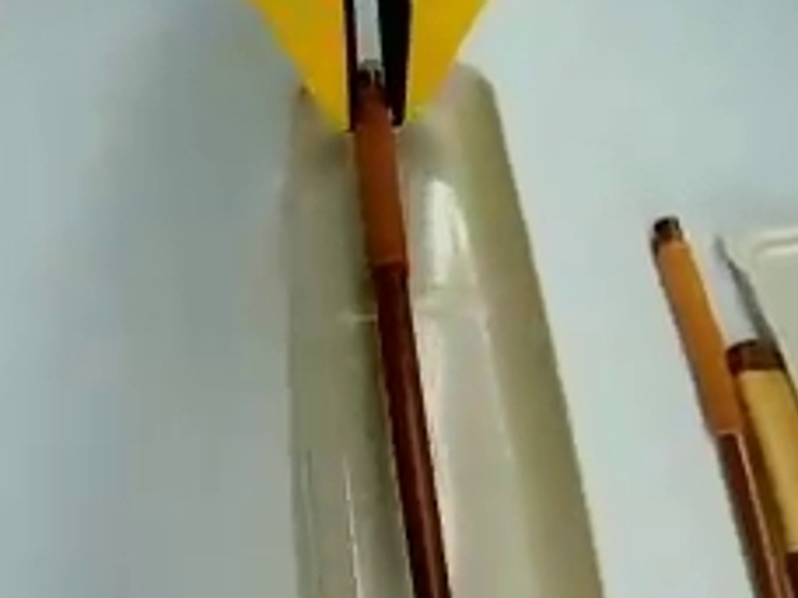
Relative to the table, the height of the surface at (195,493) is zero millimetres.
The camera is one hundred fifty-one millimetres above the table.
